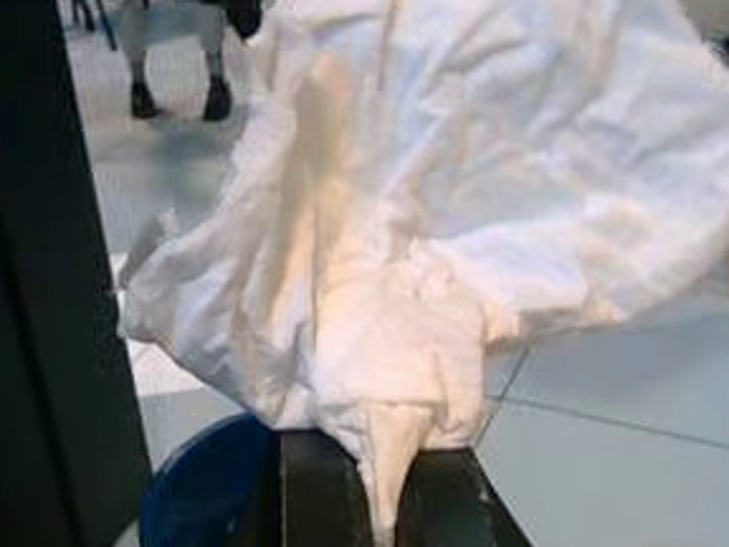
(1) Is it the surface at (315, 444) or the surface at (274, 213) that's closer to the camera?
Solution: the surface at (315, 444)
(2) From the camera, how far is the surface at (517, 125)?
Solution: 12.2 cm
(3) Depth to the surface at (211, 335), please.
Solution: 11.0 cm
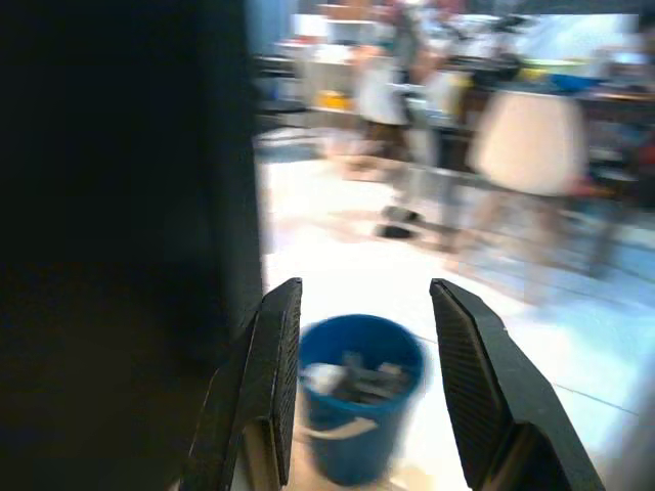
(4) Is it the surface at (394, 362) or the surface at (474, 445) that's closer to the camera?
Solution: the surface at (474, 445)
(5) From the camera, how far is the surface at (467, 311)?
Solution: 8.5 cm
(6) Depth to the surface at (507, 384), please.
Solution: 7.0 cm
